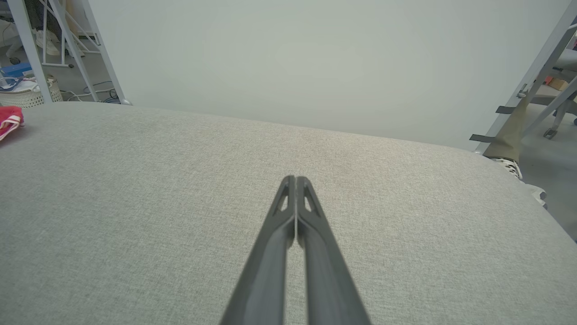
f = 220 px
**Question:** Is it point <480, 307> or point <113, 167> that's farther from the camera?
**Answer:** Point <113, 167>.

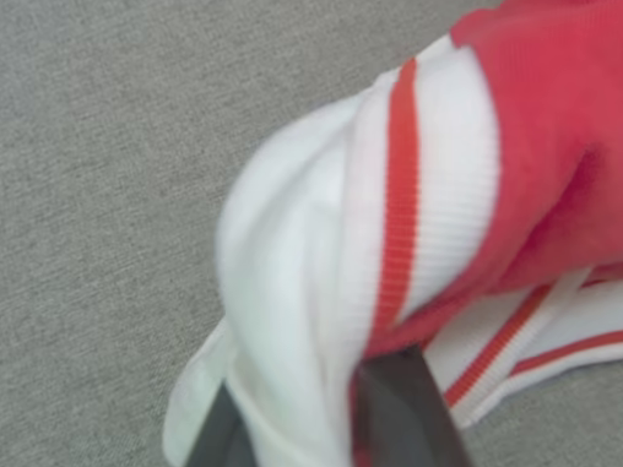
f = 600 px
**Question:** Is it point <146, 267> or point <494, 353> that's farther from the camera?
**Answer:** Point <146, 267>.

